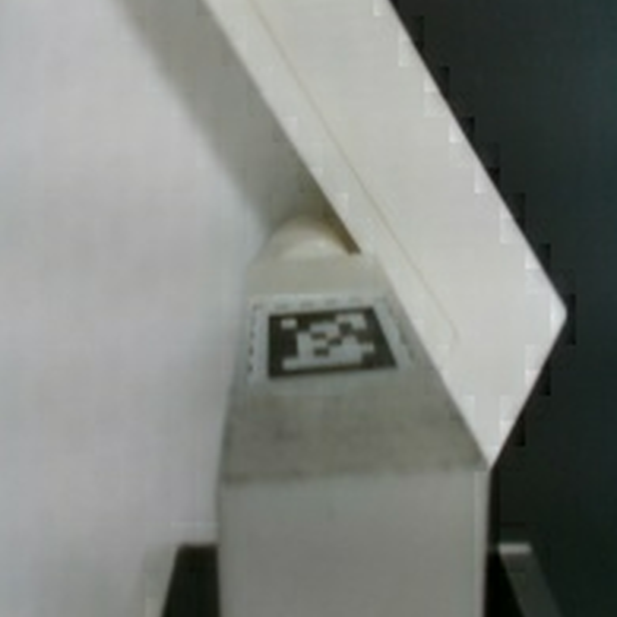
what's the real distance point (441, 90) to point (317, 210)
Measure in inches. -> 1.6 in.
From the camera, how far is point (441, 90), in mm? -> 145 mm.
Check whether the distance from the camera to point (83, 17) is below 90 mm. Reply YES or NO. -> NO.
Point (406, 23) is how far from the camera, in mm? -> 141 mm.
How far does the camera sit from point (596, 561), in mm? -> 168 mm.
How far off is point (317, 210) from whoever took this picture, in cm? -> 14.1 cm.
